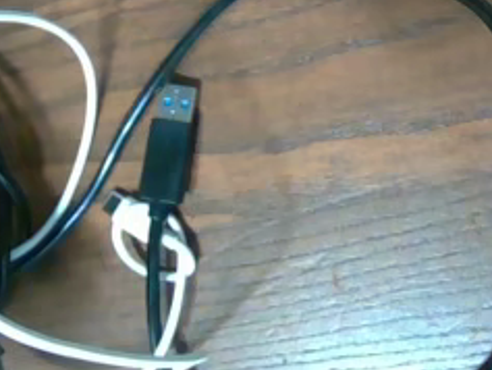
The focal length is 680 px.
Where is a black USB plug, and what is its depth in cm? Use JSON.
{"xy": [169, 159], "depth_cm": 22.5}
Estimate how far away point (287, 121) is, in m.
0.220
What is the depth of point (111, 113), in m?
0.238
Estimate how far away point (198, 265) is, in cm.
23.0
